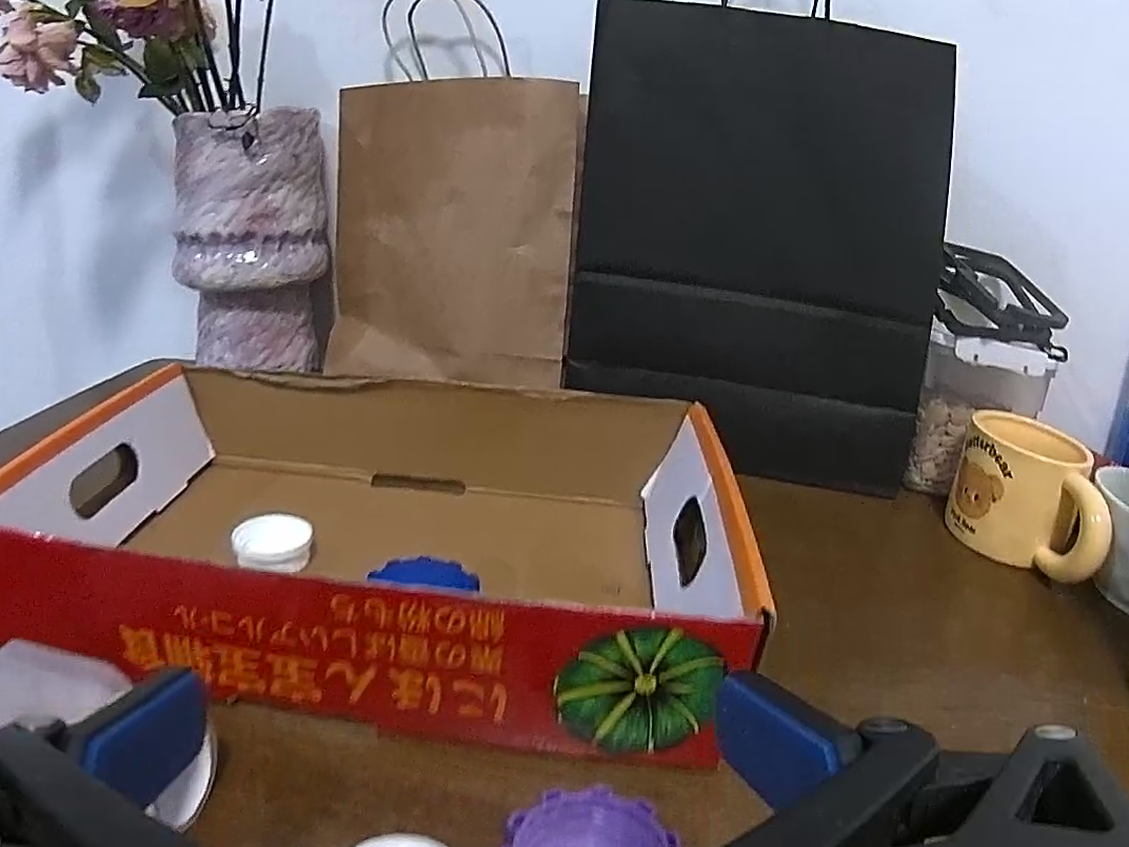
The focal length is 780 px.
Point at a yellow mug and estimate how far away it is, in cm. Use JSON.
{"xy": [1019, 505], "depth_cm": 40.7}
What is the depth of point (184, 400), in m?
0.485
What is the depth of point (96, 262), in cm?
77.6
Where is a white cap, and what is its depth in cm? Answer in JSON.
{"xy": [271, 542], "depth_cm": 38.9}
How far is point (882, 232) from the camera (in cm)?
45.0
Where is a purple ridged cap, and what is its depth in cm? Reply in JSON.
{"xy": [588, 844], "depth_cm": 21.9}
